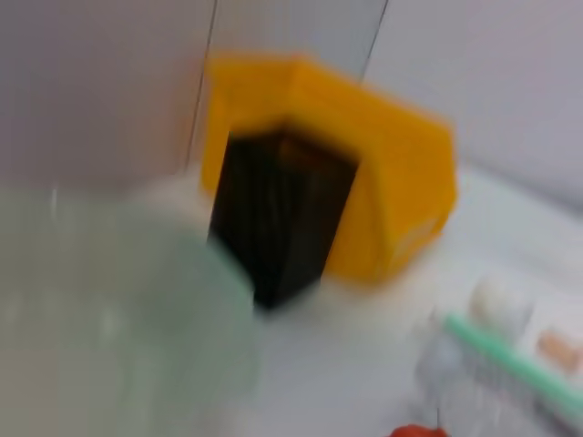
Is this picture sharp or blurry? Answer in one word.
Blurry
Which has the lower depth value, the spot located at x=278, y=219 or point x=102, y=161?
the spot located at x=278, y=219
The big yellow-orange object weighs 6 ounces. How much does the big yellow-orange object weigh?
6 ounces
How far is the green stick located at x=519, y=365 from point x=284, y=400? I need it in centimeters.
19.1 centimeters
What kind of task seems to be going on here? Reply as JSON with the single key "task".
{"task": "handling objects on a surface"}
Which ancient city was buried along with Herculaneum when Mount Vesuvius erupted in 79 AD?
Pompeii
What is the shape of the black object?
The black object is boxy, with flat sides and straight edges.
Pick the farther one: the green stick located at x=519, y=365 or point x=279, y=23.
point x=279, y=23
